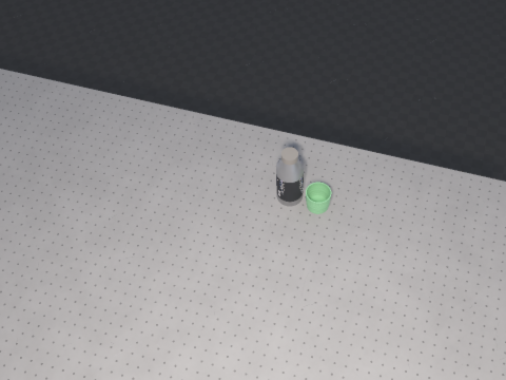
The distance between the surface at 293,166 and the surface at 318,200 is 117 mm.
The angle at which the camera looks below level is 54 degrees.
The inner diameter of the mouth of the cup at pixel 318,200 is 44 mm.
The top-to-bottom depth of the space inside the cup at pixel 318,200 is 38 mm.
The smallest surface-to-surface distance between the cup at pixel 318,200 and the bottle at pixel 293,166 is 8 mm.
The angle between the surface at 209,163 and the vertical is 90 degrees.
